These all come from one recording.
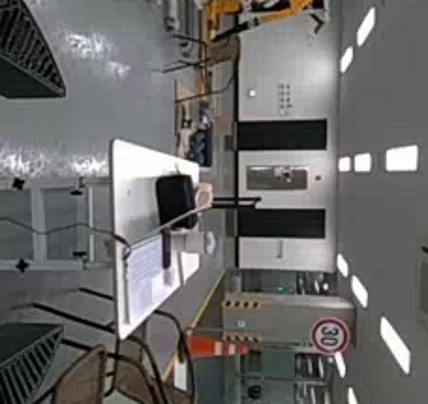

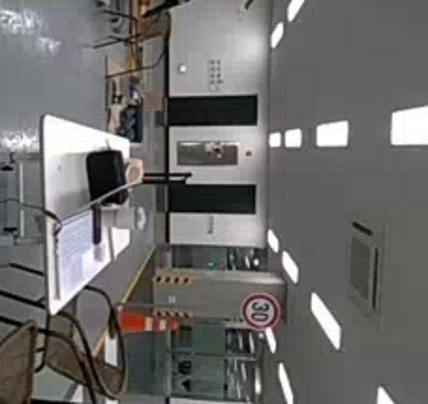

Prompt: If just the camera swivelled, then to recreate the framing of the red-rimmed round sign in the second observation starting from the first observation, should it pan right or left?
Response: Right

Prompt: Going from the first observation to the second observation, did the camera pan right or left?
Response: Right

